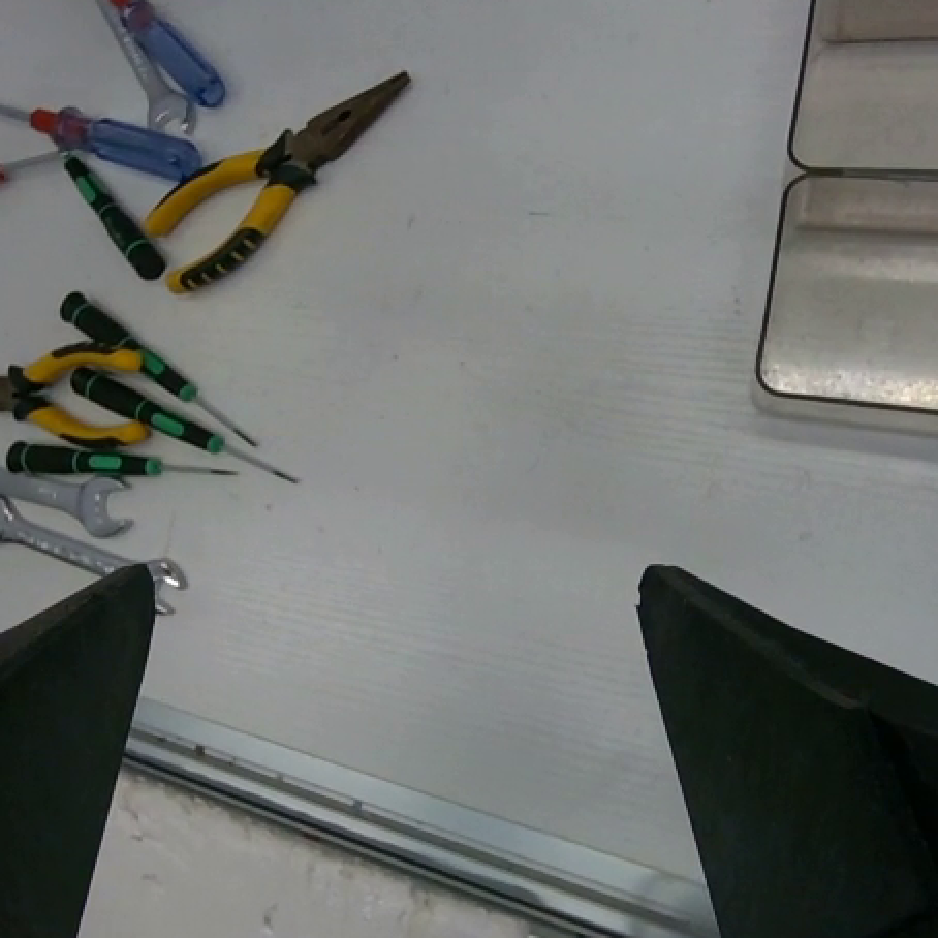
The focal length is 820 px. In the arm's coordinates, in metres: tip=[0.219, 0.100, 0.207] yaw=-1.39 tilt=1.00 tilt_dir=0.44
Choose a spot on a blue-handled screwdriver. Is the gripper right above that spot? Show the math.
Blue-handled screwdriver: at (170, 158)
Going straight down, the gripper lands at: (591, 561)
Error right in the picture ≈ -0.211 m
Error up in the picture ≈ 0.216 m
Picture right, in the arm's axes = (cos(yaw), sin(yaw)) = (cos(-1.39), sin(-1.39)) = (0.180, -0.984)
Picture up, in the arm's axes = (-sin(yaw), cos(yaw)) = (0.984, 0.180)
Move = error right × picture right + error up × picture up = -0.211 × (0.180, -0.984) + 0.216 × (0.984, 0.180) = (0.175, 0.247) m
New position = tip + move = (0.219, 0.100) + (0.175, 0.247) = (0.394, 0.347) m
Distance to move = √(0.175² + 0.247²) = 0.303 m
Lined up (within 0.02 m)? 0.303 ≥ 0.02, so no
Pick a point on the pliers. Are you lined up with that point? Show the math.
Pliers: at (290, 164)
Going straight down, the gripper lands at: (591, 561)
Error right in the picture ≈ -0.138 m
Error up in the picture ≈ 0.199 m
Picture right, in the arm's axes = (cos(yaw), sin(yaw)) = (cos(-1.39), sin(-1.39)) = (0.180, -0.984)
Picture up, in the arm's axes = (-sin(yaw), cos(yaw)) = (0.984, 0.180)
Move = error right × picture right + error up × picture up = -0.138 × (0.180, -0.984) + 0.199 × (0.984, 0.180) = (0.171, 0.172) m
New position = tip + move = (0.219, 0.100) + (0.171, 0.172) = (0.390, 0.272) m
Distance to move = √(0.171² + 0.172²) = 0.243 m
Lined up (within 0.02 m)? 0.243 ≥ 0.02, so no
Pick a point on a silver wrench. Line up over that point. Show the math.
Silver wrench: at (166, 100)
Going straight down, the gripper lands at: (591, 561)
Error right in the picture ≈ -0.221 m
Error up in the picture ≈ 0.257 m
Picture right, in the arm's axes = (cos(yaw), sin(yaw)) = (cos(-1.39), sin(-1.39)) = (0.180, -0.984)
Picture up, in the arm's axes = (-sin(yaw), cos(yaw)) = (0.984, 0.180)
Move = error right × picture right + error up × picture up = -0.221 × (0.180, -0.984) + 0.257 × (0.984, 0.180) = (0.213, 0.264) m
New position = tip + move = (0.219, 0.100) + (0.213, 0.264) = (0.432, 0.364) m
Distance to move = √(0.213² + 0.264²) = 0.339 m
Lined up before the move (within 0.02 m)? 0.339 ≥ 0.02, so no
